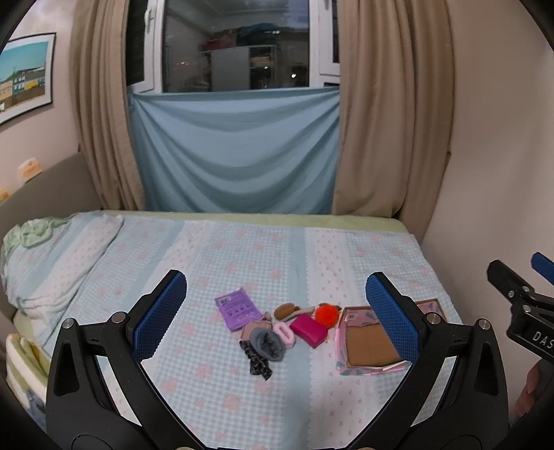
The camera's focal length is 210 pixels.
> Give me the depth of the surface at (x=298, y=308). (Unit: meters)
0.607
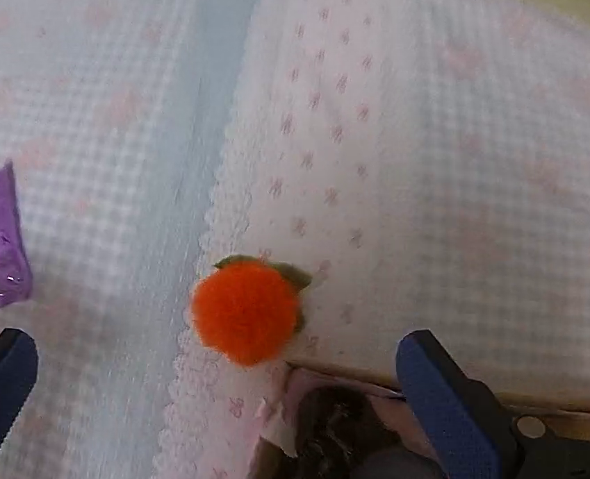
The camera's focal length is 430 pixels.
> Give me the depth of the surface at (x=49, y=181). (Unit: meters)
0.368
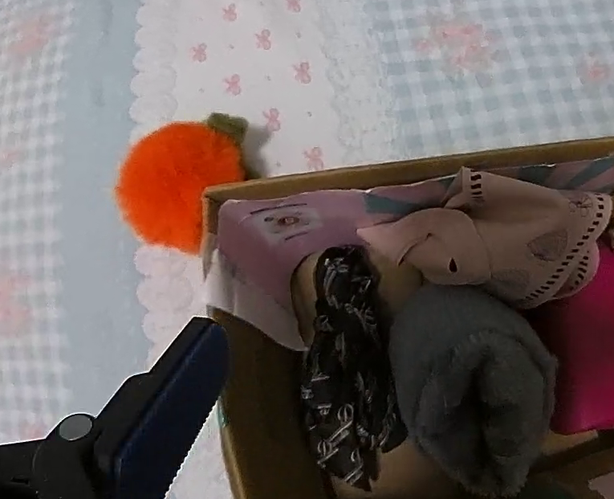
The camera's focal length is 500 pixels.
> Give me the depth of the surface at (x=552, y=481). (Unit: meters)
0.205
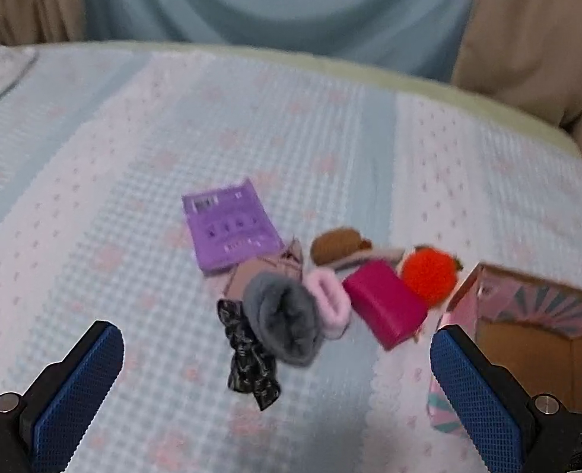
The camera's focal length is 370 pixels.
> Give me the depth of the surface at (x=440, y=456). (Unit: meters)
0.334
